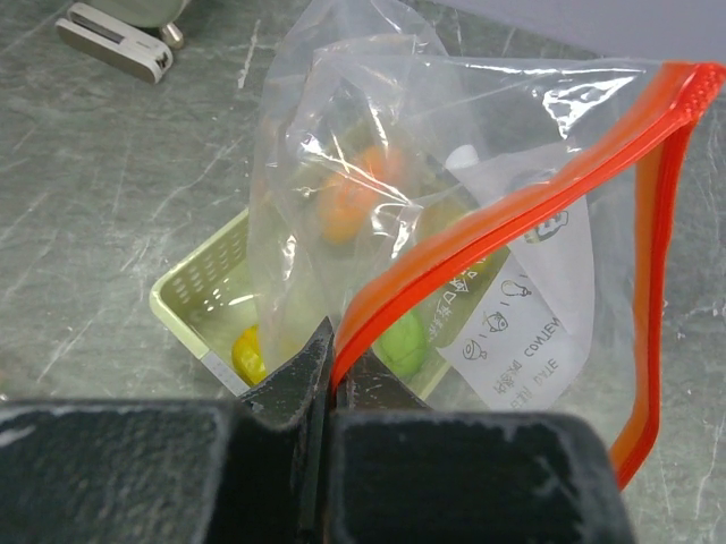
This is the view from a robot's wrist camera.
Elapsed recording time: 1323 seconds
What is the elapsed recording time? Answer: The elapsed recording time is 1323 seconds.
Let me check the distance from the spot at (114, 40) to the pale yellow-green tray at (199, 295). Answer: It's about 277 mm.
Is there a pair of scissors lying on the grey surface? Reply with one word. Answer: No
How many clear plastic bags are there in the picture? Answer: There is one clear plastic bag.
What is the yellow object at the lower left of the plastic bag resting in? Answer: The yellow object is in the pale green basket.
